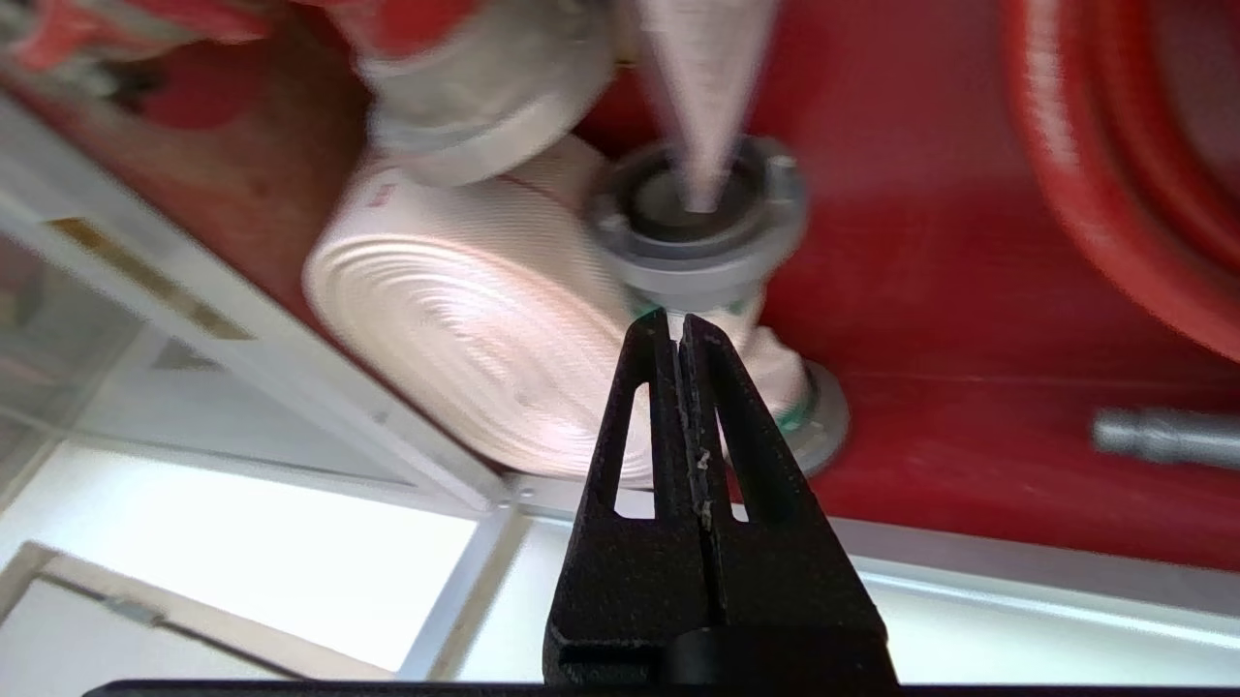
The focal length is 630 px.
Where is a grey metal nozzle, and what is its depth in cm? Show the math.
Location: (1162, 437)
Opposite edges: (1164, 462), (1168, 408)
Span in pixels = √((1168 − 1164)² + (462 − 408)²) = 54 px
True span ≈ 3.1 cm
Depth = focal length × true span / span in pixels = 630 × 3.1 / 54 = 36.2 cm
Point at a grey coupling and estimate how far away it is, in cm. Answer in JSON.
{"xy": [697, 233], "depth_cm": 30.3}
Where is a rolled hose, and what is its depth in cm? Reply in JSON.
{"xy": [465, 330], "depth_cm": 34.3}
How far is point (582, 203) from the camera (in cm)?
33.0
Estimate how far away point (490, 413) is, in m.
0.420
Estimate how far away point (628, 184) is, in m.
0.333
